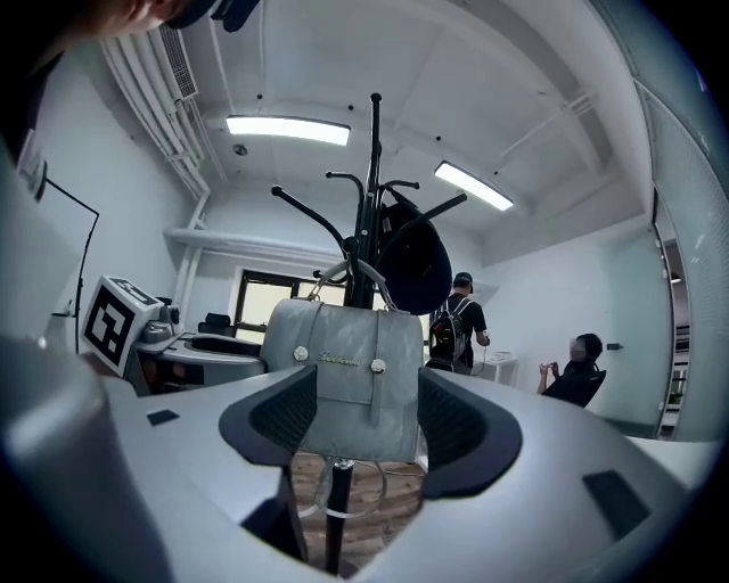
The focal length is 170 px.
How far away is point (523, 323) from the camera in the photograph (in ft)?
6.900

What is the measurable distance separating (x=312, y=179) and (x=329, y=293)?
1.819m

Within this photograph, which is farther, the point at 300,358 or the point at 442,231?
the point at 442,231

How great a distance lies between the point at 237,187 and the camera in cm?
218.0

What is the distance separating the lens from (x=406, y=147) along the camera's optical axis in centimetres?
162.6

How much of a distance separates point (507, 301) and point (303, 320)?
3349 mm

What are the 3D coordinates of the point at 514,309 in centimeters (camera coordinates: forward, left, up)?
(229.9, -242.3, -33.8)

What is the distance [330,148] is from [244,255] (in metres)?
1.934

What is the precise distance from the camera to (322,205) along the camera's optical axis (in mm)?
2517

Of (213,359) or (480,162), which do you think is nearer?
(213,359)

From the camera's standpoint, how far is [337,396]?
6.27 inches

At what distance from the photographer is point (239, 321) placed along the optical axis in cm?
237.8

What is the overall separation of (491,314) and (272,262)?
3.827 metres

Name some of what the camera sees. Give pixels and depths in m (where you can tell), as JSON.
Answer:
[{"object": "backpack", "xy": [445, 331]}, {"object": "bag", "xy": [347, 377], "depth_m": 0.168}]

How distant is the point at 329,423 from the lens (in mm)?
148

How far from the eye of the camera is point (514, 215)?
2310 millimetres

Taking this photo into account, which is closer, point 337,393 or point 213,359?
point 213,359

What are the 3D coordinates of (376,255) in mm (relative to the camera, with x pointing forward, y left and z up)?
(302, -19, 59)
